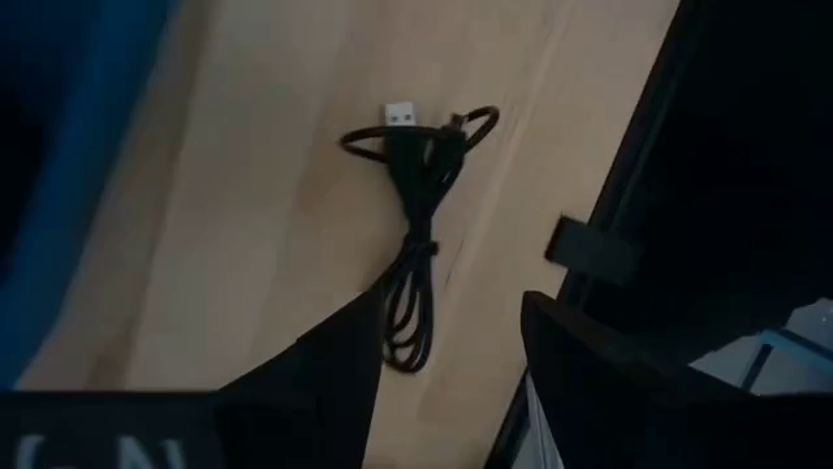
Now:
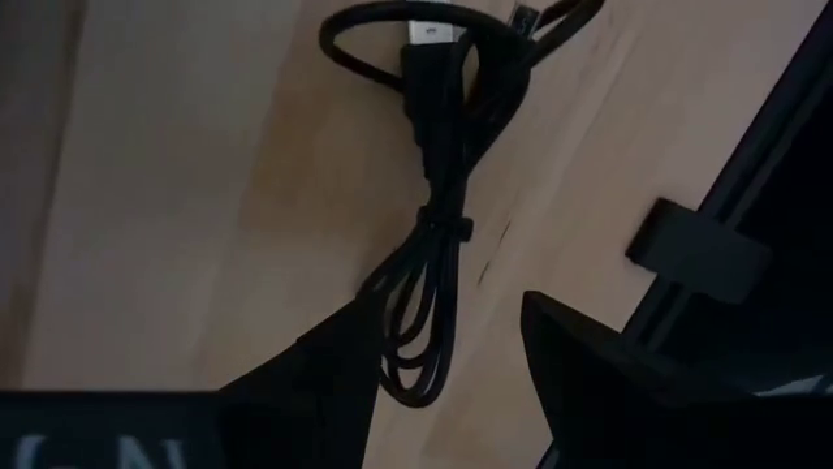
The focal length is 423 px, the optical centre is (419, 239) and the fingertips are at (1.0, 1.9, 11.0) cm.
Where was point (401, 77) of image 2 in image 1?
[385, 154]
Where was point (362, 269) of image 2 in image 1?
[367, 274]
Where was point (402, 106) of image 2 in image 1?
[388, 172]
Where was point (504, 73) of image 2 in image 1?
[448, 157]
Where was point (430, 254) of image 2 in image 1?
[412, 266]
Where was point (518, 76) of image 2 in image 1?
[457, 159]
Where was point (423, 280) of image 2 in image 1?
[409, 284]
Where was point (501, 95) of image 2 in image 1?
[449, 168]
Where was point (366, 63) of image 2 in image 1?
[364, 149]
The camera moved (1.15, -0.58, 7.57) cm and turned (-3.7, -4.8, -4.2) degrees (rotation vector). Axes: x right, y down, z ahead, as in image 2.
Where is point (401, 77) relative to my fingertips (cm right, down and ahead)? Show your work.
In image 1: (385, 154)
Lens distortion: small
Without the rotation = (385, 154) rotated by (3.7, 4.8, 4.2) degrees = (428, 124)
Parallax in y = 124 - 77 = 47 px
Pixels from centre = 124 - 239 = -115 px
Depth = (focal length * move down - pixels from centre * move ahead) / parallax = (423 * (-0.58) - (-115) * 7.57) / 47 = (-245.34 - (-870.55)) / 47 = 625.21 / 47 = 13.3 cm
Right of the camera = (x - centre x) * depth / focal length = (401 - 419) * 13.3 / 423 = -0.6 cm
Down from the camera = (y - centre y) * depth / focal length = (77 - 239) * 13.3 / 423 = -5.1 cm
From the fingertips = (right, down, depth) - fingertips = (-0.6, -5.1, 13.3) - (1.0, 1.9, 11.0) = (-1.6, -7.0, 2.3) cm
Between the fingers? no
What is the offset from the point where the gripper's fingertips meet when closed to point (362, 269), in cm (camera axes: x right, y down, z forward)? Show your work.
In image 1: (367, 274)
Lens distortion: small
Without the rotation = (367, 274) rotated by (3.7, 4.8, 4.2) degrees = (401, 244)
Parallax in x = 401 - 362 = 39 px
Pixels from centre = 401 - 419 = -18 px
Depth = (focal length * move right - pixels from centre * move ahead) / parallax = (423 * 1.15 - (-18) * 7.57) / 39 = (486.45 - (-136.26)) / 39 = 622.71 / 39 = 16.0 cm
Right of the camera = (x - centre x) * depth / focal length = (362 - 419) * 16.0 / 423 = -2.2 cm
Down from the camera = (y - centre y) * depth / focal length = (269 - 239) * 16.0 / 423 = 1.1 cm
From the fingertips = (right, down, depth) - fingertips = (-2.2, 1.1, 16.0) - (1.0, 1.9, 11.0) = (-3.2, -0.8, 5.0) cm
Between the fingers? no
